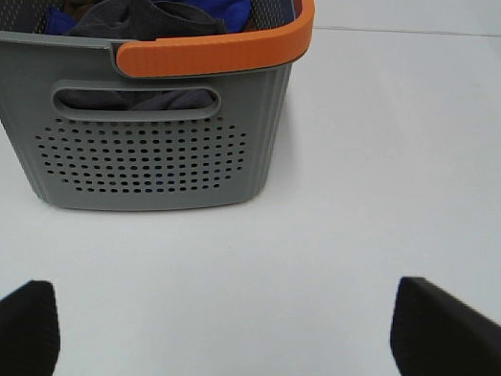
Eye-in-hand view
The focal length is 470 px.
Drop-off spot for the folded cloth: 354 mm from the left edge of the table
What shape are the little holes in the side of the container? They are small rounded rectangles arranged in rows.
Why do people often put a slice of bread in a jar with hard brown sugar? The sugar soaks up moisture from the bread and becomes soft again.
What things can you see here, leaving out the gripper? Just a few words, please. A basket, some dark fabric, a white surface
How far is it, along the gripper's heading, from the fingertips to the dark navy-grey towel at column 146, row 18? 15.9 inches
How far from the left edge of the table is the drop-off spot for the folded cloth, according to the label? The label puts it 354 mm from the left edge of the table.
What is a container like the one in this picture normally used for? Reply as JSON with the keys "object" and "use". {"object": "laundry basket", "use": "holding and carrying clothes or linens"}
